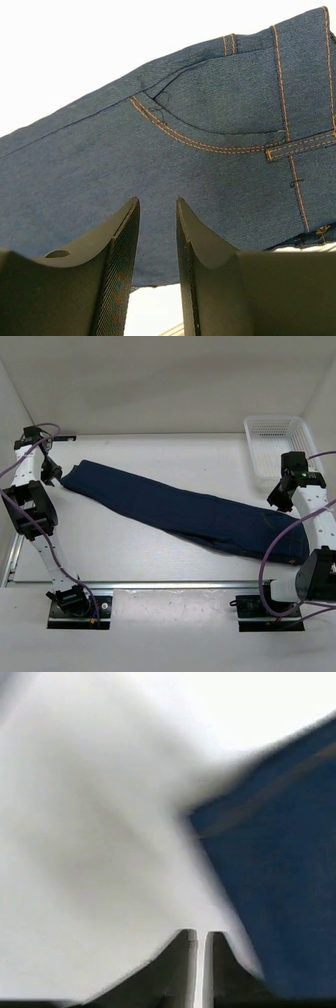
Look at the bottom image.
**Question:** The hems located at column 306, row 756: left or right of the hand?
**Answer:** right

**Question:** How far forward along the approach axis does the hems located at column 306, row 756 sit relative to the gripper's fingertips? Give it in centimeters. Number only.
**Answer:** 11.9

